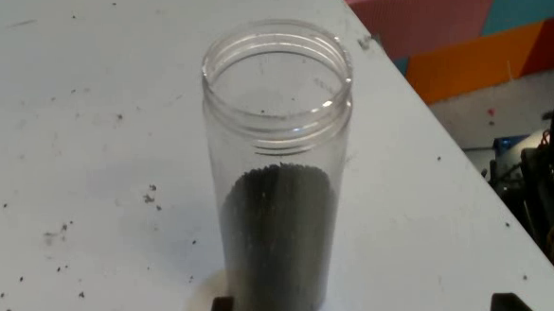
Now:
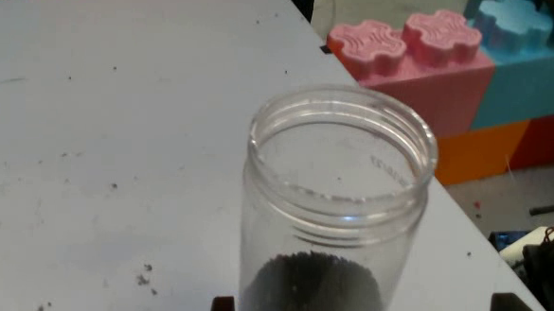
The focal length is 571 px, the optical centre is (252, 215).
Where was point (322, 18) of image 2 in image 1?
out of view
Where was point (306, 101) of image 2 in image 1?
[253, 35]
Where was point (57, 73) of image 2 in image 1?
[60, 12]
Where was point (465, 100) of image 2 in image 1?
[474, 5]
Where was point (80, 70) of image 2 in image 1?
[82, 7]
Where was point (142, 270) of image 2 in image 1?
[148, 190]
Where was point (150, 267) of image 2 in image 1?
[154, 187]
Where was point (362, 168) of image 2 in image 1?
[306, 89]
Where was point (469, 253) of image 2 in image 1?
[439, 158]
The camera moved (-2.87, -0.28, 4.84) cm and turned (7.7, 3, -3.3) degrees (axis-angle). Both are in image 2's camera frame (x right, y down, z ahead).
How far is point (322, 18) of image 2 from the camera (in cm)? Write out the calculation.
Match in image 1: out of view, so can't triangulate
Depth by eye ≈ 181.1 cm
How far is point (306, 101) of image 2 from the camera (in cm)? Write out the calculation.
Match in image 1: (253, 35)
Lens distortion: small
Corrected for the turn = (253, 35) rotated by (-7.7, -3, 3.3) degrees = (231, 116)
Shift in x = 231 - 306 = -75 px
Pixels from centre = 231 - 252 = -21 px
Depth = (focal length * move right - pixels from centre * move ahead) / shift = (571 * (-2.87) - (-21) * 4.84) / (-75) = (-1638.77 - (-101.64)) / (-75) = -1537.13 / (-75) = 20.5 cm
